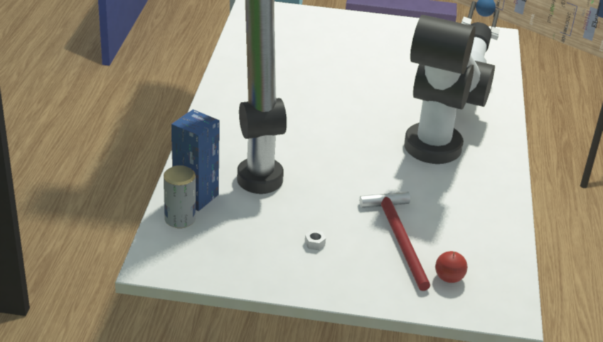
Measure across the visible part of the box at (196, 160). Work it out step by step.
Physical span ≈ 9.9 cm
Edges: (172, 160), (218, 160)
Apparent span = 218 − 172 = 46 px
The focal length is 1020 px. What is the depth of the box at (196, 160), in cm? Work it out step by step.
Distance = focal length × physical span ÷ apparent span = 1020 × 9.9 ÷ 46 = 219.5 cm
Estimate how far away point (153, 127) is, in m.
4.076
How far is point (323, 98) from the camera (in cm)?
261.0
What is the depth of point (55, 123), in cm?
406.0
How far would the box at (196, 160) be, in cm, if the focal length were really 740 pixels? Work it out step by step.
Distance = focal length × physical span ÷ apparent span = 740 × 9.9 ÷ 46 = 159.3 cm
